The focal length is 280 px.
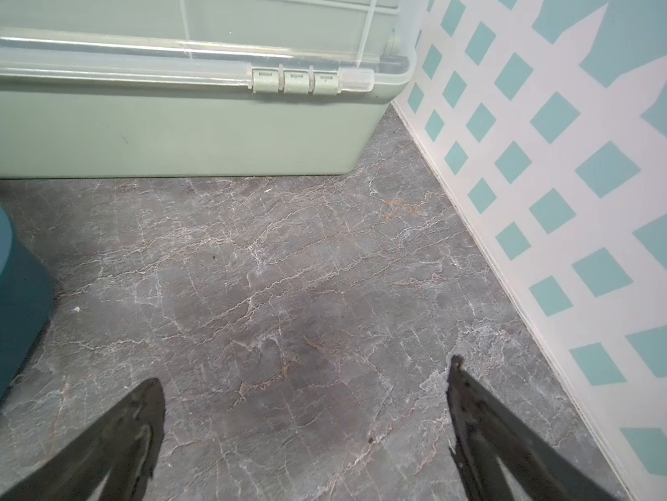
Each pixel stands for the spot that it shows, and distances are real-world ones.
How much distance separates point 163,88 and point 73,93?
0.06 metres

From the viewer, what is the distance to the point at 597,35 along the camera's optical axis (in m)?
0.23

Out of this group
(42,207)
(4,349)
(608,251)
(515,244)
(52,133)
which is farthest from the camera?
(515,244)

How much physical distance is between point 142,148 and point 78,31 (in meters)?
0.08

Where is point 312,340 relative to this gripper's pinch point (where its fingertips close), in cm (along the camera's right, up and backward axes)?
(-0.6, -1.4, -11.7)

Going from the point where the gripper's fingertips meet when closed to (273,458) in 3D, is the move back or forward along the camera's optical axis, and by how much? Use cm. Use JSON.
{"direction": "forward", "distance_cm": 7.6}

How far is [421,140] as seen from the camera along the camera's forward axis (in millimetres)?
437

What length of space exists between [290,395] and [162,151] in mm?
202

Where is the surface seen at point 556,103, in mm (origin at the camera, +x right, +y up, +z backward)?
(193, 120, -267)

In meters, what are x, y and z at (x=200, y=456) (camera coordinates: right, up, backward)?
(-0.080, -0.115, -0.162)

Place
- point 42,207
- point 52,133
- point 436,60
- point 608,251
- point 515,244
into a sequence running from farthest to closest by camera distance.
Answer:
point 436,60 > point 515,244 > point 608,251 > point 42,207 > point 52,133

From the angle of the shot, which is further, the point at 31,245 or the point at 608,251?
the point at 608,251

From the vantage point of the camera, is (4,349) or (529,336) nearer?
(4,349)

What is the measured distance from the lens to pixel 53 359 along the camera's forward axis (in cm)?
16.4

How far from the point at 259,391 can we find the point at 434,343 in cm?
14.0

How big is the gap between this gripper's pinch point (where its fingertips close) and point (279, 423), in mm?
106

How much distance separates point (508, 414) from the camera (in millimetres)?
74

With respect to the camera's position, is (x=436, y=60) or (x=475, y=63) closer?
(x=475, y=63)

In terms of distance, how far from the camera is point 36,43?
13.8cm

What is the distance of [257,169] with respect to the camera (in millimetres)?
257

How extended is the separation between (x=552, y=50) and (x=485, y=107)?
0.07 meters

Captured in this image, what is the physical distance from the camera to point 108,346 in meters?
0.17

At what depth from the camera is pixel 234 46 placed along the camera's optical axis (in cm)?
16.8

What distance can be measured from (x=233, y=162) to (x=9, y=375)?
200 mm

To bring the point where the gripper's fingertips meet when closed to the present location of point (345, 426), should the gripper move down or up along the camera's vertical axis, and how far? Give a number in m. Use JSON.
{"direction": "down", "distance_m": 0.060}

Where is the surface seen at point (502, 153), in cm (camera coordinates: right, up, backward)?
(17.9, 9.7, -32.1)

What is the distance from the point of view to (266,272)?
22.9cm
